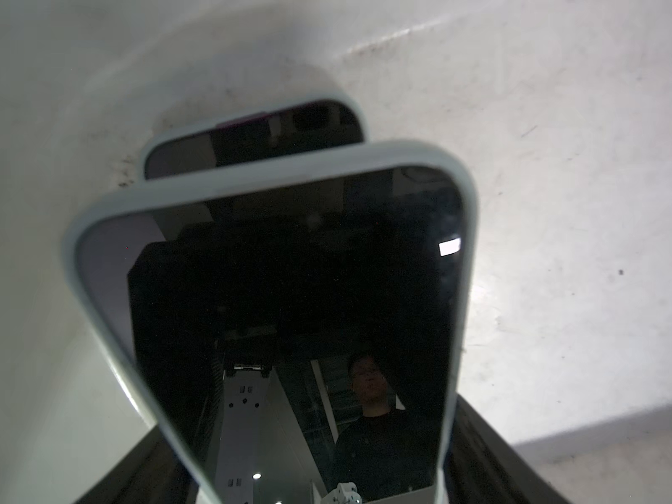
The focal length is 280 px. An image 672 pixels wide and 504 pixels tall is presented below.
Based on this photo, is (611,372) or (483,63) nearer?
(483,63)

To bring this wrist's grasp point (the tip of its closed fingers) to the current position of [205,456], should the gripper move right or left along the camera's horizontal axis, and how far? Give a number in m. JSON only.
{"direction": "left", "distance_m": 0.031}

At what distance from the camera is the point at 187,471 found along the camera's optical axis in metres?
0.07

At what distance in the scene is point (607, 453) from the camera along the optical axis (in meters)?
0.18

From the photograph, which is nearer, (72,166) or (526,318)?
(72,166)

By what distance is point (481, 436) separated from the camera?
7.8 cm

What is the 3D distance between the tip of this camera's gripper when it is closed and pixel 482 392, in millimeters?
102

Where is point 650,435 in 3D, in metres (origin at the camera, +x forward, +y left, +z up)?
(0.180, -0.192, -0.105)

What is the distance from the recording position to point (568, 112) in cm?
10.0

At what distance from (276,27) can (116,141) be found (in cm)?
6.3

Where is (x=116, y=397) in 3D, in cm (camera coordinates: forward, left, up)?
(13.6, 10.8, -6.7)

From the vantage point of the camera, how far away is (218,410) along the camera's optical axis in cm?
7.4

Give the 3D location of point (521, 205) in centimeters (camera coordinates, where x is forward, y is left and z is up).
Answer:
(11.3, -7.2, 1.7)

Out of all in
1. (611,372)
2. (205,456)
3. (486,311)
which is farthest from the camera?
(611,372)

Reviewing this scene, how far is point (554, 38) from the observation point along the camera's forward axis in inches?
3.52

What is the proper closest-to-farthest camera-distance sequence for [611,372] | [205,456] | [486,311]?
[205,456]
[486,311]
[611,372]

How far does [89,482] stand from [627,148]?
301 millimetres

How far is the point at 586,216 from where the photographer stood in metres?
0.12

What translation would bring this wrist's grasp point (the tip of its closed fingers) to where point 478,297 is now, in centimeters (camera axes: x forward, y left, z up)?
(3.4, -6.7, 3.0)

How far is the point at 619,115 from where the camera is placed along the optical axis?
10.2 cm

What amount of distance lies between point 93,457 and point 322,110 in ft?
0.67

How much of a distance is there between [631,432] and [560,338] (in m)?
0.10

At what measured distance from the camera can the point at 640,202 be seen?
0.383 feet

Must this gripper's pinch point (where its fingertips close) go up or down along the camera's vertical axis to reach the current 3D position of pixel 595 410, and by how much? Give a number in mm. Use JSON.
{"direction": "down", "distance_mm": 36}

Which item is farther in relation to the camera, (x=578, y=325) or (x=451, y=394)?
(x=578, y=325)

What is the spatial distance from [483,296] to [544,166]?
5.5 centimetres

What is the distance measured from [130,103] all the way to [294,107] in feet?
0.17
